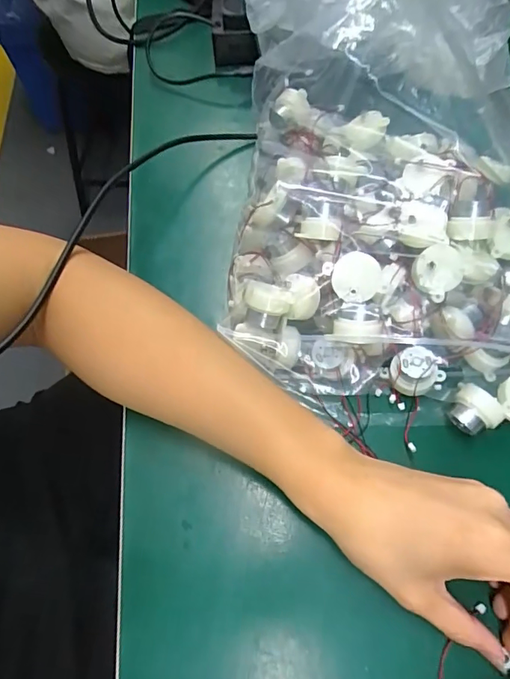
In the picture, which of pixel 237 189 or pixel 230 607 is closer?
pixel 230 607

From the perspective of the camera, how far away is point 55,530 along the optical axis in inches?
17.83

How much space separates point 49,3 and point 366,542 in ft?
3.51

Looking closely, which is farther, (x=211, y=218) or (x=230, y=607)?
(x=211, y=218)

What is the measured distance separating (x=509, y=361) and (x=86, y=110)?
4.379 ft

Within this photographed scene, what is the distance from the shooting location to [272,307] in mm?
302

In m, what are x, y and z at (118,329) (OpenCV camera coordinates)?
(-0.085, -0.006, 0.283)

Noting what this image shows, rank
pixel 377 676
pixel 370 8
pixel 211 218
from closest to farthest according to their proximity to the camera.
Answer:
1. pixel 377 676
2. pixel 370 8
3. pixel 211 218

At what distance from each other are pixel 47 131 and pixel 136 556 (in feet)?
5.23

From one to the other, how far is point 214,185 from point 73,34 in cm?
72.7

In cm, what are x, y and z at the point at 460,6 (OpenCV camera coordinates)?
(17.8, -28.8, 40.4)

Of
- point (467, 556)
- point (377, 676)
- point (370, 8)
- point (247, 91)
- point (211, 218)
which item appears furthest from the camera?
point (247, 91)

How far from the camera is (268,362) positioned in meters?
0.31

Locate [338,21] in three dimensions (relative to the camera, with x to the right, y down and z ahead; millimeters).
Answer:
(62, -233, 343)

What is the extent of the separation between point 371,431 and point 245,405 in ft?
0.32

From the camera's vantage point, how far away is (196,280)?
1.239ft

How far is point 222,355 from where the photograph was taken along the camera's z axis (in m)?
0.30

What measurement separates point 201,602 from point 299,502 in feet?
0.30

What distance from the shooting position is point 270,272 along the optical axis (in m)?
0.34

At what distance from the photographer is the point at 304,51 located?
0.38 meters

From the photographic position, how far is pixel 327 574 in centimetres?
27.7

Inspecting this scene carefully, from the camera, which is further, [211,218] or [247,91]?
[247,91]

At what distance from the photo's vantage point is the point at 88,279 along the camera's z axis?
305 mm
